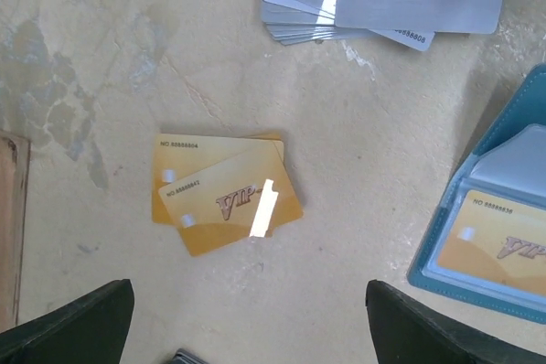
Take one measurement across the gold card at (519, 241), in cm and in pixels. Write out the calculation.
Physical size: about 5.4 cm
Edge pixels: (507, 285), (530, 206)
Size in pixels = sqrt((530 - 507)^2 + (285 - 206)^2) = 82 px
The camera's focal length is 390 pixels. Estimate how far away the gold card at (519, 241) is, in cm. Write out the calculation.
Distance from the camera = focal length * physical size / size in pixels = 390 * 5.4 / 82 = 25.7 cm
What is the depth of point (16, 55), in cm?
25.8
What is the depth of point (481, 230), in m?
0.25
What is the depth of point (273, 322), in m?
0.30
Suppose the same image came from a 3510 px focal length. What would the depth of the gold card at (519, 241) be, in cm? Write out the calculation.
Distance from the camera = focal length * physical size / size in pixels = 3510 * 5.4 / 82 = 231.1 cm
